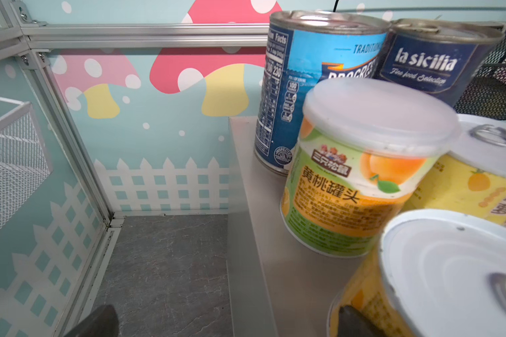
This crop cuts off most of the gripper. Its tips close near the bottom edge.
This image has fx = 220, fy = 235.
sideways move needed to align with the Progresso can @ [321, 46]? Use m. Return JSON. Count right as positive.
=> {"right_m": 0.065}
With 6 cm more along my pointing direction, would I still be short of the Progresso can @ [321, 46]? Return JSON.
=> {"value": true}
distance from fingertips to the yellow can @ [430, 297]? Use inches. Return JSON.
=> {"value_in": 2.9}
